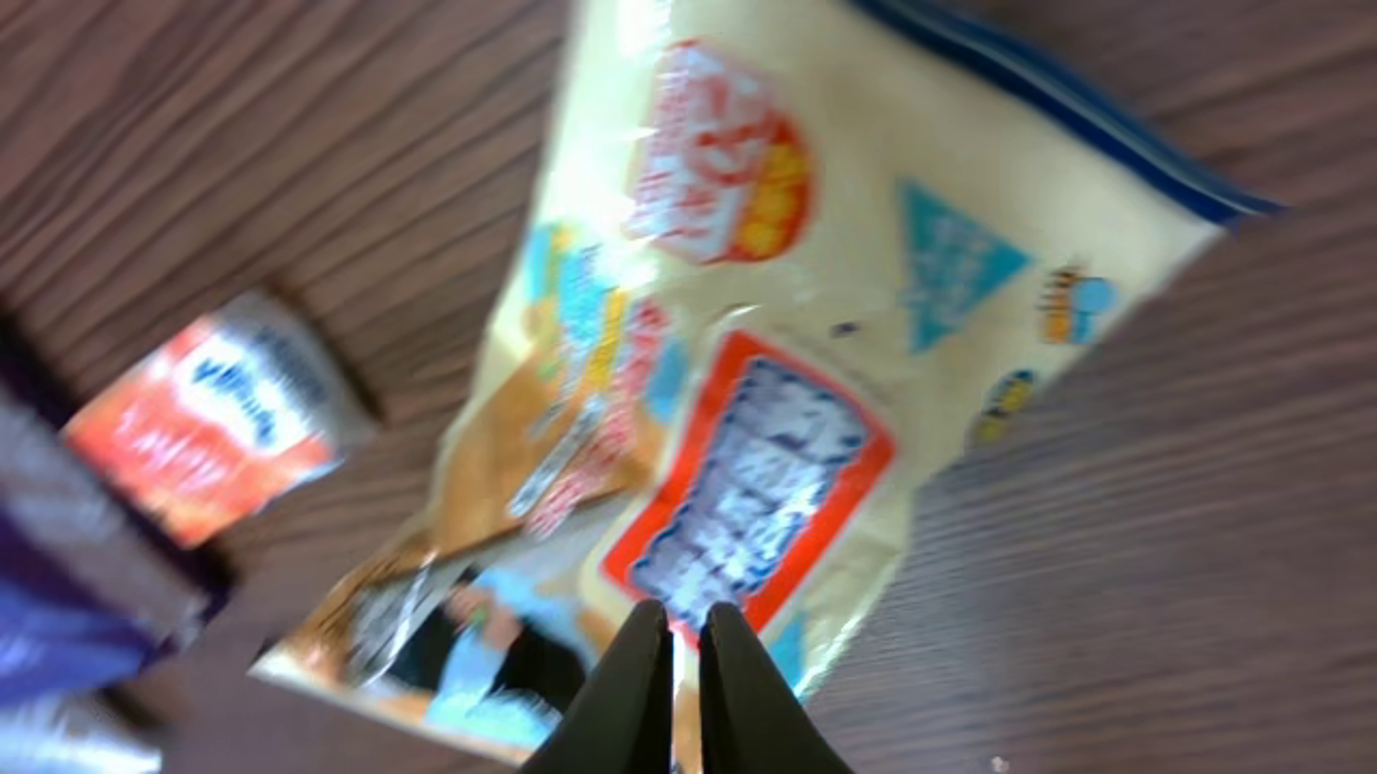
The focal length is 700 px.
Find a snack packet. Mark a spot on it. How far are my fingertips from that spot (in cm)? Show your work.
Where the fingertips would meet: pixel (680, 640), depth ≈ 9.5 cm
Snack packet: pixel (231, 418), depth ≈ 19.0 cm
Ahead = object depth - fingertip depth = 19.0 - 9.5 = 9.5 cm
Right of the fingertips ≈ -12.3 cm
Down from the fingertips ≈ -2.5 cm
Straight-line distance = √(ahead² + right² + down²) = √(9.5² + (-12.3)² + (-2.5)²) = 15.7 cm
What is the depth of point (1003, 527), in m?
0.192
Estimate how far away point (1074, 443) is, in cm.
17.7
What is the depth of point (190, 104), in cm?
17.7
